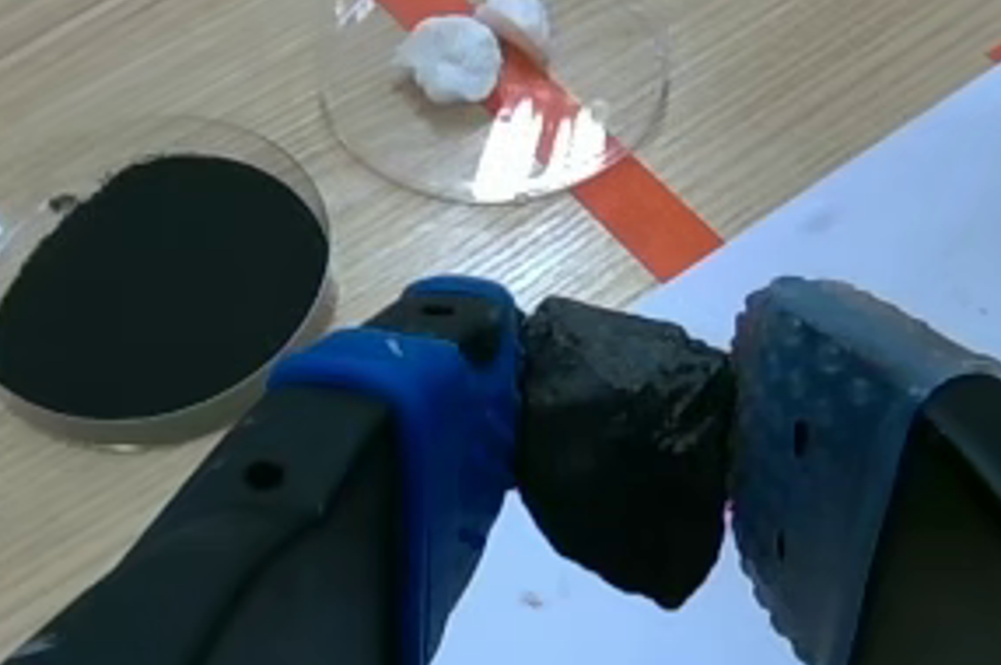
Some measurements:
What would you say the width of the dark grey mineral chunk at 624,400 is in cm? About 2.2 cm.
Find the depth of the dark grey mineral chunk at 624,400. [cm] About 13.9 cm.
